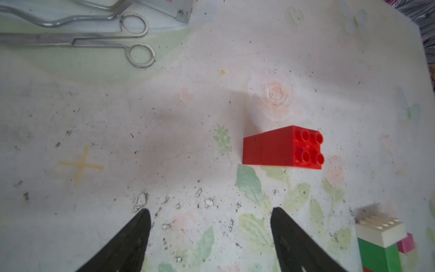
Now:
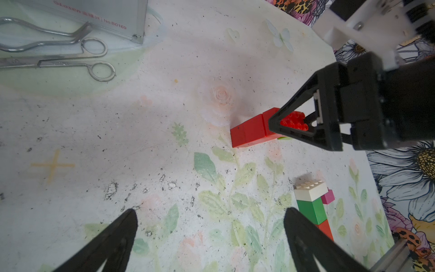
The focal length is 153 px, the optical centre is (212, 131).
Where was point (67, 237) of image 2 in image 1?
[90, 253]
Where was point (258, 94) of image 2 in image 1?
[320, 95]
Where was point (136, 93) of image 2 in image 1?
[177, 84]
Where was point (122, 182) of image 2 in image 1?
[153, 192]
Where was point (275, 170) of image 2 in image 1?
[334, 196]
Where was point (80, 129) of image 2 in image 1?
[113, 125]
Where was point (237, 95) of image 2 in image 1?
[294, 95]
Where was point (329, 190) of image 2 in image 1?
[408, 235]
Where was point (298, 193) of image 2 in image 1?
[363, 230]
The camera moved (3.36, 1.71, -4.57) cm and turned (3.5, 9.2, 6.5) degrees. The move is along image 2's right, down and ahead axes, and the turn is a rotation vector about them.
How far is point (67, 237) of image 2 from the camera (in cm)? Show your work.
In image 1: (90, 253)
Lens distortion: small, but non-square pixels can throw off triangulation
Depth by eye ≈ 15.1 cm
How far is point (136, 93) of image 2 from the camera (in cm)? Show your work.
In image 1: (177, 84)
Lens distortion: small
Corrected for the turn = (177, 84) rotated by (-3.5, -9.2, -6.5) degrees = (146, 98)
Parallax in x = 146 - 136 = 10 px
Pixels from centre = 146 - 212 = -66 px
Depth = (focal length × move right - pixels from centre × move ahead) / parallax = (153 × 3.36 - (-66) × (-4.57)) / 10 = (514.08 - 301.62) / 10 = 212.46 / 10 = 21.2 cm
